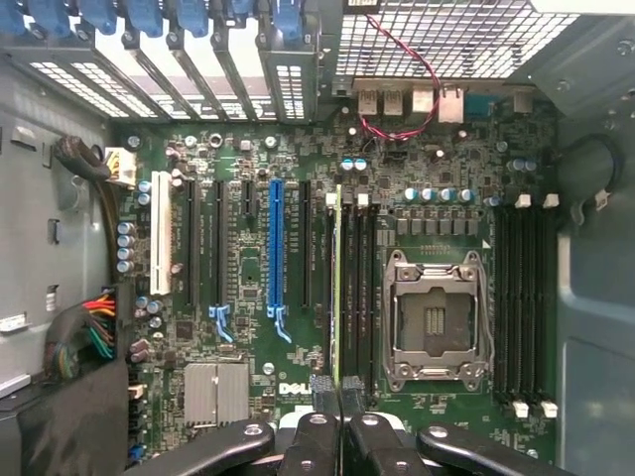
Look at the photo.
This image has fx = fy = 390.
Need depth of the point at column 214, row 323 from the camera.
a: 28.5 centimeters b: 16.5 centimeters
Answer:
a: 28.5 centimeters
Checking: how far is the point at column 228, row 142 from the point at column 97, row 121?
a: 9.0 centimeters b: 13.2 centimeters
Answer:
a: 9.0 centimeters
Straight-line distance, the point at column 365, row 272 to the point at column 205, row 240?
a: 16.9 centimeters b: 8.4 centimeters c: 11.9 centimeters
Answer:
c: 11.9 centimeters
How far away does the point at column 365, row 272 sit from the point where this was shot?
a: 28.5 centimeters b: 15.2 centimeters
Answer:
a: 28.5 centimeters
